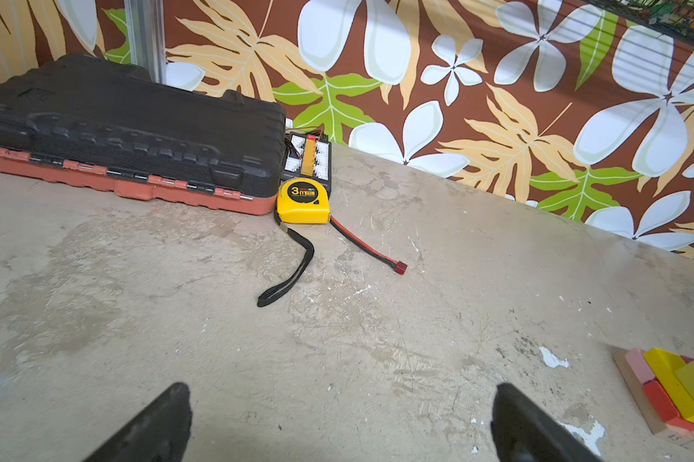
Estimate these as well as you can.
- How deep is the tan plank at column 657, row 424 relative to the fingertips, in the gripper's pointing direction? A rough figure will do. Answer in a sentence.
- Along where the gripper points, the separation between its tips and the tan plank at column 657, row 424 is 105 mm.
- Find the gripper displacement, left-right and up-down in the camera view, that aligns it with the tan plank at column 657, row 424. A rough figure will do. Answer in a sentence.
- Getting the TCP in line with the tan plank at column 657, row 424 takes 284 mm right and 180 mm down.
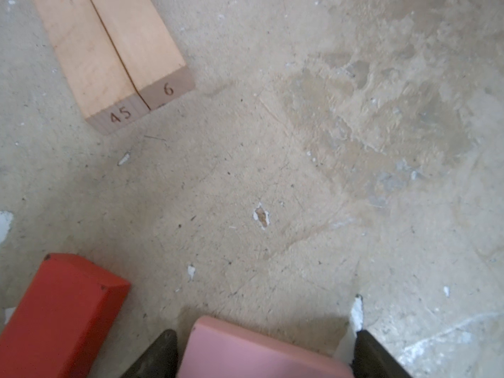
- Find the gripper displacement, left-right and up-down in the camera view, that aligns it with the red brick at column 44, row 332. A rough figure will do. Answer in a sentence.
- Getting the TCP in line with the red brick at column 44, row 332 takes 81 mm left and 11 mm up.
